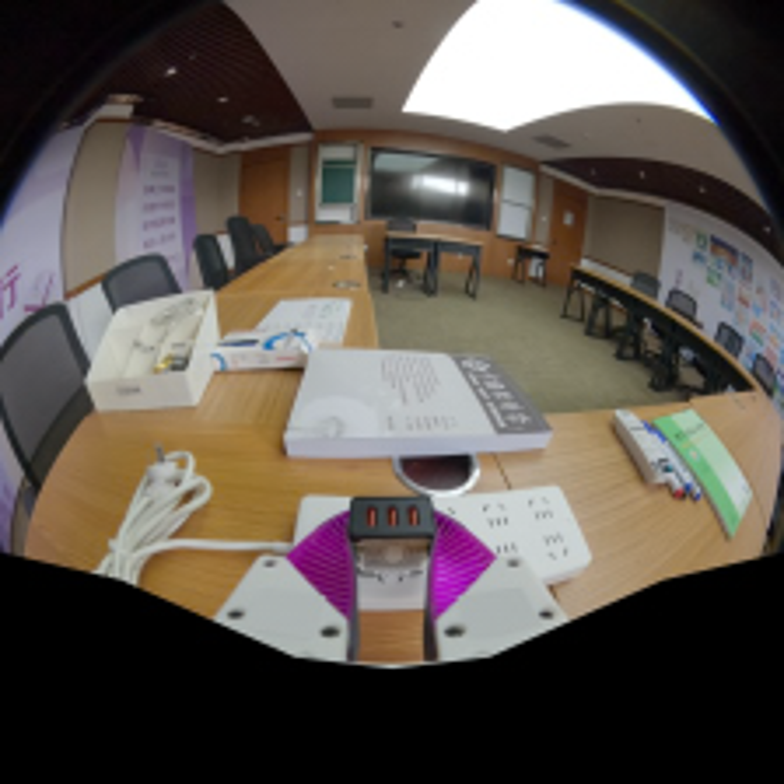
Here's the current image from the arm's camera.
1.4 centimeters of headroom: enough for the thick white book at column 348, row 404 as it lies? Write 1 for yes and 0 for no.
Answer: 0
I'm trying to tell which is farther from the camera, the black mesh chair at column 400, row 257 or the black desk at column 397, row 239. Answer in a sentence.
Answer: Of the black mesh chair at column 400, row 257 and the black desk at column 397, row 239, the camera is farther from the black mesh chair.
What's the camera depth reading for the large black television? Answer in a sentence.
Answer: Along the camera's viewing axis, the large black television is 431.6 centimeters out.
